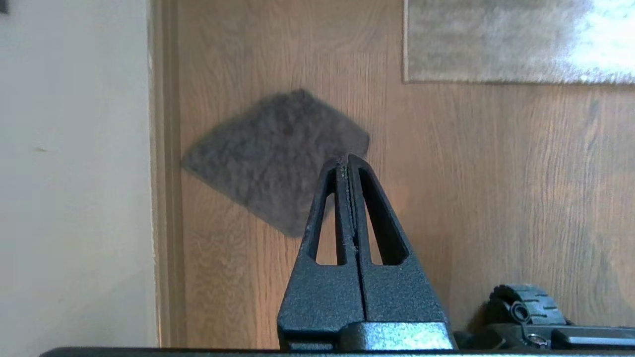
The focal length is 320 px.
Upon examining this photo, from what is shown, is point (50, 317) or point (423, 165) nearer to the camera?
point (50, 317)

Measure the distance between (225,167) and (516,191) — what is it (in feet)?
1.746

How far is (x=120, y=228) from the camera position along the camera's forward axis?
17.24 inches

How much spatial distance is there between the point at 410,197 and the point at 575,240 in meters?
0.317

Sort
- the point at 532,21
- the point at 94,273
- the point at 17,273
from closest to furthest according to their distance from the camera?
the point at 17,273 → the point at 94,273 → the point at 532,21

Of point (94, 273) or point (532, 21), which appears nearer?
point (94, 273)

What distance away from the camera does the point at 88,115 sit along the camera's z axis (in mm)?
370

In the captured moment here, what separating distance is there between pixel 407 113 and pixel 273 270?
1.237 ft

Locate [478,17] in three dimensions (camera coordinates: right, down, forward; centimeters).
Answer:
(27.9, -29.0, 55.5)

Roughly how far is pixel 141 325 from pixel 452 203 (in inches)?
22.05

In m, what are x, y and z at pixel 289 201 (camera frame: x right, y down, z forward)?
(-0.051, 0.031, 0.590)

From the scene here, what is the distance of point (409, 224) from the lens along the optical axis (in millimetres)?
595

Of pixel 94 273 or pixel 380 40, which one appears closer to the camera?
pixel 94 273

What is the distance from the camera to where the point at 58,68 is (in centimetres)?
32.5

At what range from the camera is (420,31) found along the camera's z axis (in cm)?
55.9

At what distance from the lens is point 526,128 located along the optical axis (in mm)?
579

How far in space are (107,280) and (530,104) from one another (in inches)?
28.50

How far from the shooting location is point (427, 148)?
58.4 cm

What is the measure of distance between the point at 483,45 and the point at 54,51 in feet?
2.006

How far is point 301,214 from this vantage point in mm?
592

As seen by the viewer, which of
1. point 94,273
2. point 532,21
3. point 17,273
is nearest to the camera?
point 17,273

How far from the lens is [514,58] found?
22.01 inches

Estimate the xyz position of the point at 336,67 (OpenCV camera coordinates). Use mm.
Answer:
(33, -207, 573)
